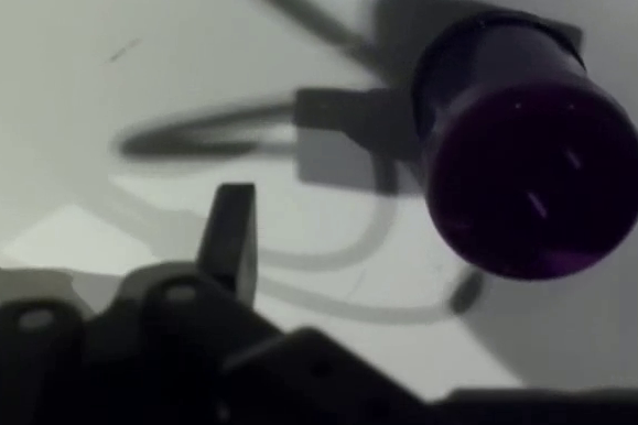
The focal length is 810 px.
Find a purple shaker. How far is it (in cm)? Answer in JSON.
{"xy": [532, 144], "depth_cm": 15.8}
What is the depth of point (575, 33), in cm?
21.1
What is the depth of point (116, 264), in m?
0.247
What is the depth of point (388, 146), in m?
0.227
